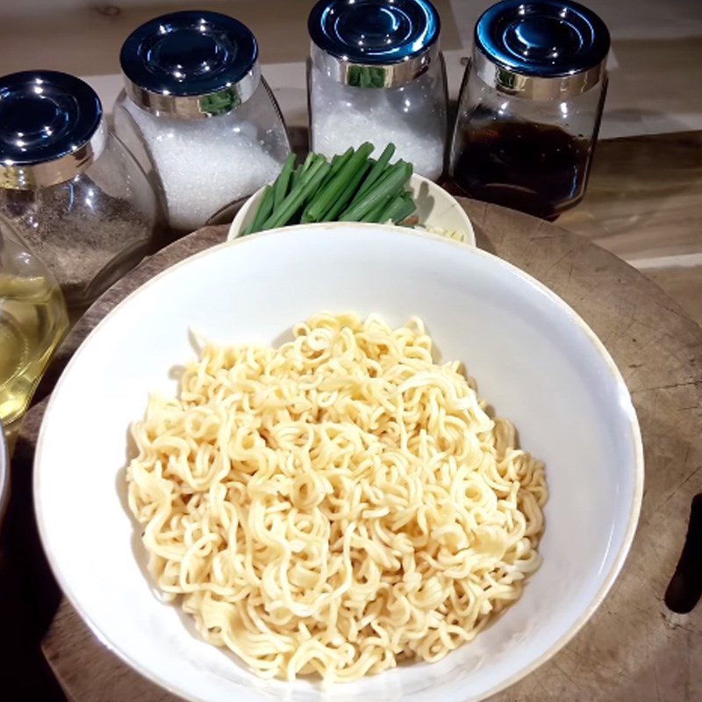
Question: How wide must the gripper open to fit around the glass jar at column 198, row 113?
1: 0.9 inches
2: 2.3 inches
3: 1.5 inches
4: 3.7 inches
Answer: 4: 3.7 inches

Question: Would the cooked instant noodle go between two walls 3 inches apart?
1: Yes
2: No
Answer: 2: No

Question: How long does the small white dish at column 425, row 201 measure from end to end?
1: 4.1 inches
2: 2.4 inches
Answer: 1: 4.1 inches

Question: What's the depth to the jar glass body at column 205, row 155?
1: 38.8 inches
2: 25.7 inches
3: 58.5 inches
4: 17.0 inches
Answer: 2: 25.7 inches

